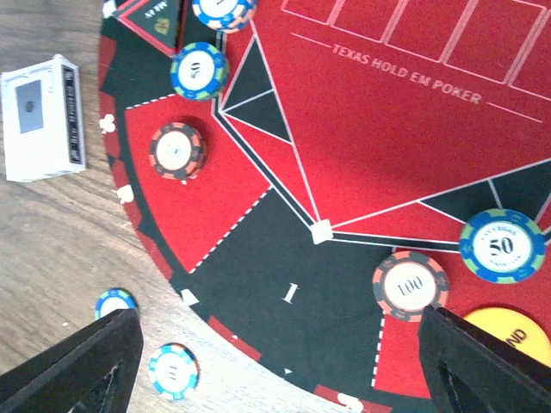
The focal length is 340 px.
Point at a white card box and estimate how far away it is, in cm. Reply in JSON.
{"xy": [40, 94], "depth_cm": 26.6}
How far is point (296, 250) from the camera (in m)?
0.222
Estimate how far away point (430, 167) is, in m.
0.199
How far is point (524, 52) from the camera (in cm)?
18.6
